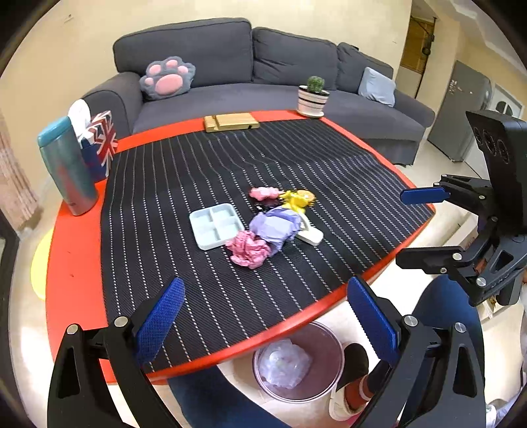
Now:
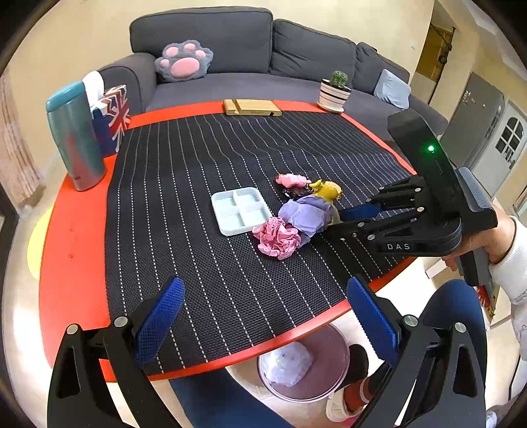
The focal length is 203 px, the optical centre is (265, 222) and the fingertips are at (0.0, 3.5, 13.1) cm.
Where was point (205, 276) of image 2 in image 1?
[186, 287]
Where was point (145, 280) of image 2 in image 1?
[136, 292]
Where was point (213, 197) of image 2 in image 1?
[192, 215]
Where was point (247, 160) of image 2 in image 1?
[224, 176]
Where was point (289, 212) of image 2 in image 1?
[257, 225]
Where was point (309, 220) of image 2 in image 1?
[275, 231]
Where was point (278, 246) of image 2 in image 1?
[248, 257]
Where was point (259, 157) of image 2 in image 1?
[235, 172]
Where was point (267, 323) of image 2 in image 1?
[241, 326]
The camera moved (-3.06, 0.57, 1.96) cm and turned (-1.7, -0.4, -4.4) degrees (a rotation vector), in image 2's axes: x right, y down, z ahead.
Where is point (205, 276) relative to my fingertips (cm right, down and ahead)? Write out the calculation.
Match in image 1: (186, 287)
Lens distortion: too large to triangulate
Depth ≈ 17.7 cm
Right of the camera ≈ -5.6 cm
Down from the camera ≈ 5.0 cm
From the fingertips = (right, down, depth) − fingertips = (-5.6, 5.0, 17.7) − (0.0, 3.5, 13.1) = (-5.6, 1.5, 4.6) cm
If I closed now, would that point be between the fingertips? no
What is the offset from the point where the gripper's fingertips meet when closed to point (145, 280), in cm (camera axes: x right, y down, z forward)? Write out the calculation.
Match in image 1: (136, 292)
Lens distortion: too large to triangulate
Depth ≈ 16.2 cm
Right of the camera ≈ -11.4 cm
Down from the camera ≈ 5.4 cm
From the fingertips = (right, down, depth) − fingertips = (-11.4, 5.4, 16.2) − (0.0, 3.5, 13.1) = (-11.4, 1.9, 3.1) cm
If I closed now, would that point be between the fingertips? no
